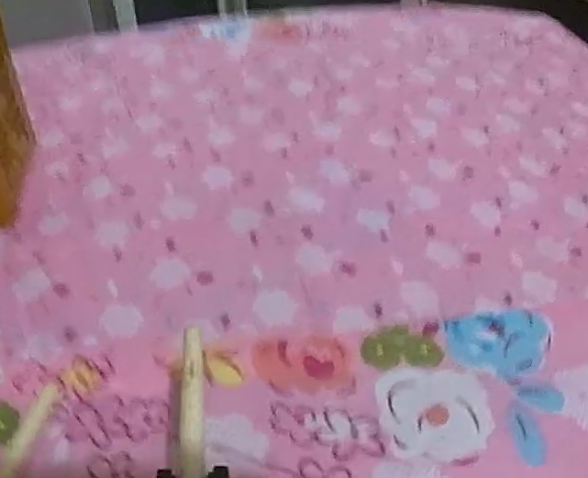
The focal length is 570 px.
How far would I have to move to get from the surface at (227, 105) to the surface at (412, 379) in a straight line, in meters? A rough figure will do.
0.19 m

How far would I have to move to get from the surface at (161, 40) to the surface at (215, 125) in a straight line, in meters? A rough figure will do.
0.13 m

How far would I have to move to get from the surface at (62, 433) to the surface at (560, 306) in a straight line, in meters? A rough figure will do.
0.18 m

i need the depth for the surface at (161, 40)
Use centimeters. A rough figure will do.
37 cm

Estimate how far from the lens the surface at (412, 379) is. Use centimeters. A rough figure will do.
17 cm

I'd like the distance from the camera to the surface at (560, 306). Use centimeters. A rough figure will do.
20 cm

